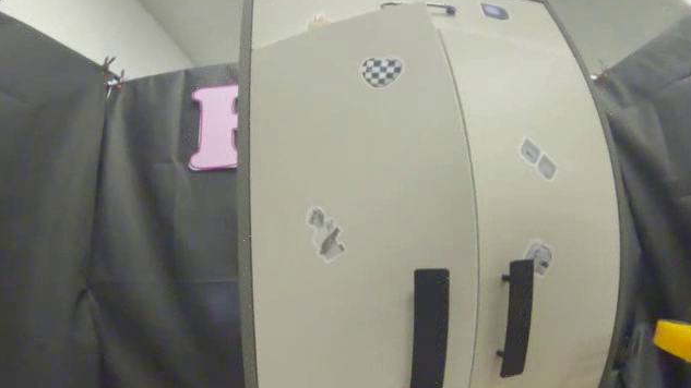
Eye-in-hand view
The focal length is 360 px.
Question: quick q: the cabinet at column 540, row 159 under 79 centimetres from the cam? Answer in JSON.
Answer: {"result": true}

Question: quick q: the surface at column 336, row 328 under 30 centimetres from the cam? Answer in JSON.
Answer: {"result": false}

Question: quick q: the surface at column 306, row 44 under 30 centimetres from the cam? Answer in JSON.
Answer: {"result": false}

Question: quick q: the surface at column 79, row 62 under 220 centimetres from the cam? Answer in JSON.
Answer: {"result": true}

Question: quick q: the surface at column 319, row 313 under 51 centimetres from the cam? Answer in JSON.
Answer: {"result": true}

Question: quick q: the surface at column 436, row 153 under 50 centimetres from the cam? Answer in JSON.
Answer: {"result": true}

